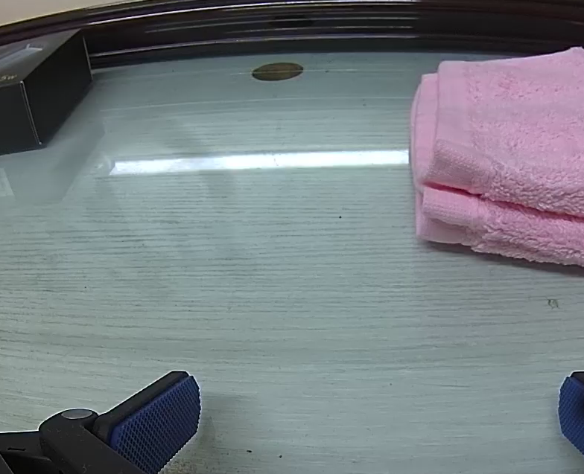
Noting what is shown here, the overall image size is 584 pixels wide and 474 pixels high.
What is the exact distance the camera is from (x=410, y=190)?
0.795 ft

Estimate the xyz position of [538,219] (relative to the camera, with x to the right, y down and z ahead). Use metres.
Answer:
(0.083, -0.006, 0.175)

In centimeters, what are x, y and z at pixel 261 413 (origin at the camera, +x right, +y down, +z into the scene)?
(-1.0, 5.2, 15.8)

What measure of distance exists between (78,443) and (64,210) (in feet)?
0.63

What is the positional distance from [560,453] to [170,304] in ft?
0.46

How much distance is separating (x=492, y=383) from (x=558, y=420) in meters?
0.02

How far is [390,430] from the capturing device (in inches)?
5.87

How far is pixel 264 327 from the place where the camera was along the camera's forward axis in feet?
0.61

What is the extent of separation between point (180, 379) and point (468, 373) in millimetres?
87

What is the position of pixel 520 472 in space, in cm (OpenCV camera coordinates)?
(6.0, 6.4, 13.2)

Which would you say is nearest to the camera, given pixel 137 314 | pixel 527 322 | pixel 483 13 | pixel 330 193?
pixel 527 322

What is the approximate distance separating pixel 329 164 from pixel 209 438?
0.15 metres

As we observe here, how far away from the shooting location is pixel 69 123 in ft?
1.11

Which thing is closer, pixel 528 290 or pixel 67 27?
pixel 528 290

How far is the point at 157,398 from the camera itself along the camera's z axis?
0.390 ft

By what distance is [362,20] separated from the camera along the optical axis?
14.58 inches

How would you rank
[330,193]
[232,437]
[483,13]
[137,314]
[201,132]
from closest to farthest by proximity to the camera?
[232,437] → [137,314] → [330,193] → [201,132] → [483,13]

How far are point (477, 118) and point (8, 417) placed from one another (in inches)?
8.74

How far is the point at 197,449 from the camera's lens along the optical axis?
0.494ft

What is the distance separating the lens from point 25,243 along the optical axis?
0.24 meters

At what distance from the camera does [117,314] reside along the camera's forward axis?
198mm

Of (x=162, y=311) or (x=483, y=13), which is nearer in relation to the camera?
(x=162, y=311)

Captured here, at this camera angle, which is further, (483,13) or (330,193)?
(483,13)
